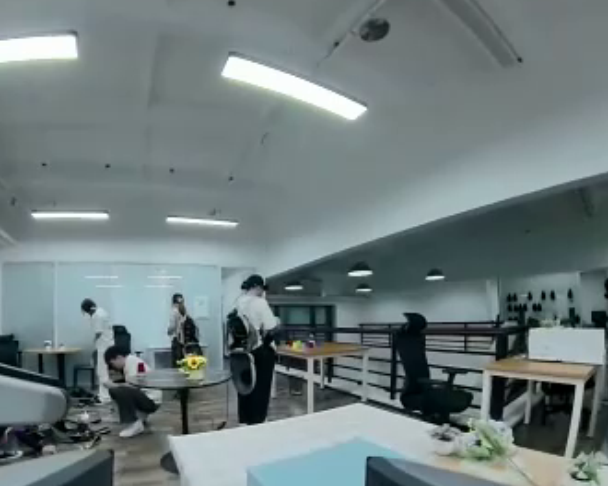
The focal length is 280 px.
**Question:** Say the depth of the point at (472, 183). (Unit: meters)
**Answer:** 2.74

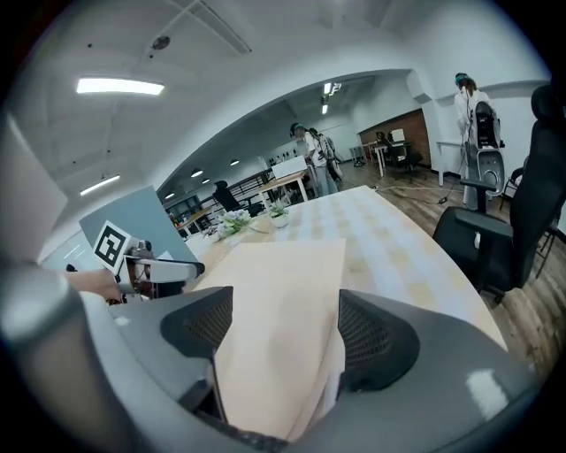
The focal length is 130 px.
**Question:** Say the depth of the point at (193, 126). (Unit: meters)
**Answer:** 2.22

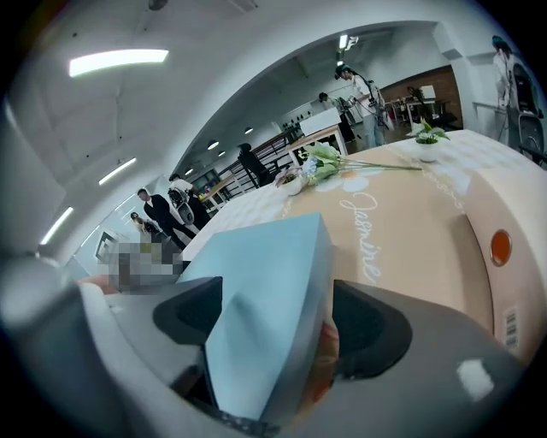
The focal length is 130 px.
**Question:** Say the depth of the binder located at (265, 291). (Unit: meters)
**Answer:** 0.10

